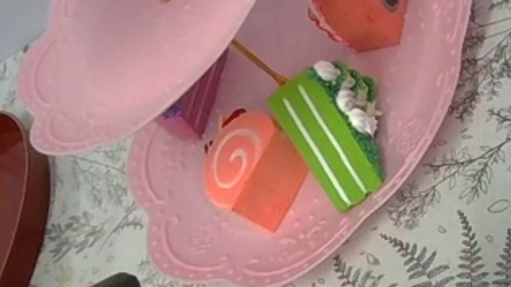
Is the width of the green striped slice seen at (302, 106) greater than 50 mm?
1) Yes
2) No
2
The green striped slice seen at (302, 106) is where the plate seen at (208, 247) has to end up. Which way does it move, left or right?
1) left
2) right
2
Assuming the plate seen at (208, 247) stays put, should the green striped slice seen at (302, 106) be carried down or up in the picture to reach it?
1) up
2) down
2
